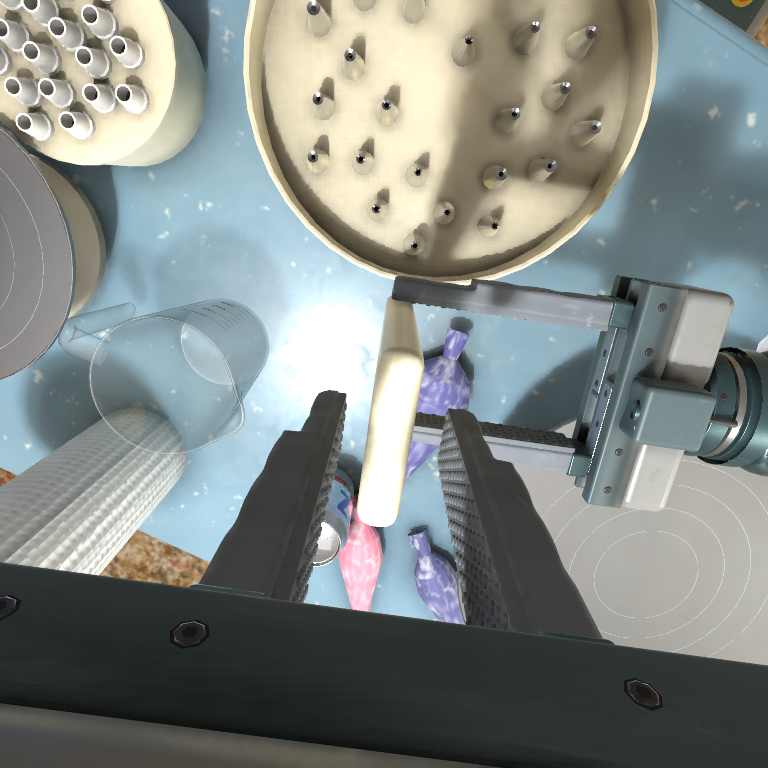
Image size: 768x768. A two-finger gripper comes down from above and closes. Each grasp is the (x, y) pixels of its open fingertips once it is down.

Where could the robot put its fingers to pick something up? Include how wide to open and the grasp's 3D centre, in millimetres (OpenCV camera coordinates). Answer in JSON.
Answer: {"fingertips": [[304, 123], [343, 95]], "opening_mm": 38, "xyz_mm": [-48, -218, 419]}

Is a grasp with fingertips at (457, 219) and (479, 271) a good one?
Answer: No

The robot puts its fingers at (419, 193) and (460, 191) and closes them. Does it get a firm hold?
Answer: No

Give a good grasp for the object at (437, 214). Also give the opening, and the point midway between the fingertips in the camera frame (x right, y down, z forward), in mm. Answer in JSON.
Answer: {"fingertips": [[421, 215], [461, 211]], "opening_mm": 34, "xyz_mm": [48, -142, 440]}

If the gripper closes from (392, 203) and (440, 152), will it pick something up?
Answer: Yes

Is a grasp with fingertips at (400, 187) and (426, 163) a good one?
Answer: Yes

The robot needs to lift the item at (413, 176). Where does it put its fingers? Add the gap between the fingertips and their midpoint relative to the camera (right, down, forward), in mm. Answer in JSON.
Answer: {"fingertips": [[400, 192], [430, 162]], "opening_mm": 34, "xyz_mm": [26, -169, 432]}

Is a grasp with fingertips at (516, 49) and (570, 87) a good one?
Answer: No

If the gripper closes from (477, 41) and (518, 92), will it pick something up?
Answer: No

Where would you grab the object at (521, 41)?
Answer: [[512, 62], [538, 19]]

